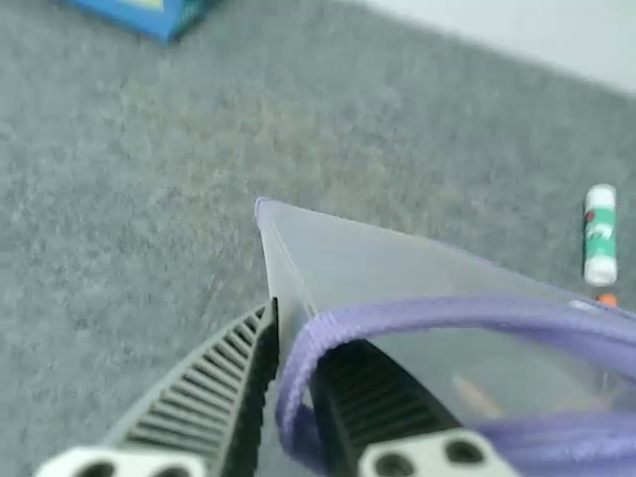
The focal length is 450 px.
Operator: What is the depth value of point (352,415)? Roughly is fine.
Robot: 9cm
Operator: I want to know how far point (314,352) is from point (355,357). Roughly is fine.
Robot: 1cm
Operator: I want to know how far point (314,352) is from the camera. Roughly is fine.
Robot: 10cm
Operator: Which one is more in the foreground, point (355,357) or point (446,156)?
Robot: point (355,357)
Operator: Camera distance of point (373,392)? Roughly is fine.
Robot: 9cm
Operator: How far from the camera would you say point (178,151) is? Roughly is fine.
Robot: 34cm
